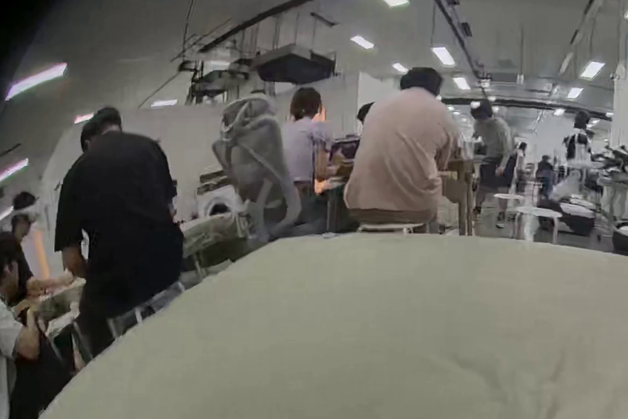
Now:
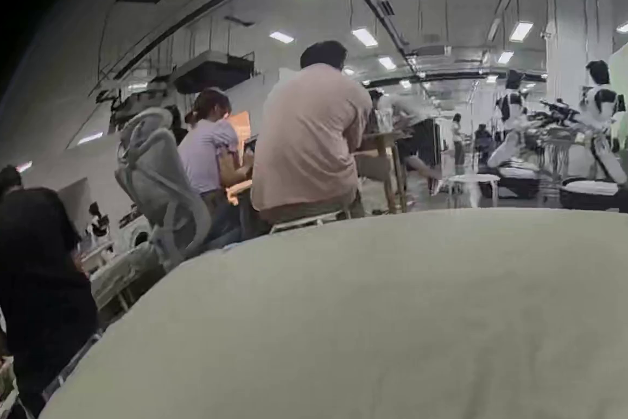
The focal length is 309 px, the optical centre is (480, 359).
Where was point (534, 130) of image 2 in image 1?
[596, 170]
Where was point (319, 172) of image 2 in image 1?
[411, 186]
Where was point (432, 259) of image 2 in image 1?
[519, 279]
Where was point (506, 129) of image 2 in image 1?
[570, 166]
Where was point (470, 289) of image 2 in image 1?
[548, 304]
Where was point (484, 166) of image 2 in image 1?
[544, 197]
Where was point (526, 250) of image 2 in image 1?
[585, 284]
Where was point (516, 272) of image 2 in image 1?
[579, 298]
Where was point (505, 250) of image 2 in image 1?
[570, 282]
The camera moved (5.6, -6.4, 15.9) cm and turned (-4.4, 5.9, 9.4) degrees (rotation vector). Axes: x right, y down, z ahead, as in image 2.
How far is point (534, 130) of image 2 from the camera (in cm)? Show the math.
In image 1: (596, 170)
Lens distortion: too large to triangulate
Depth: about 272.6 cm
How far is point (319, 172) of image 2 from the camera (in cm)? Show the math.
In image 1: (411, 186)
Lens distortion: too large to triangulate
Depth: about 84.7 cm
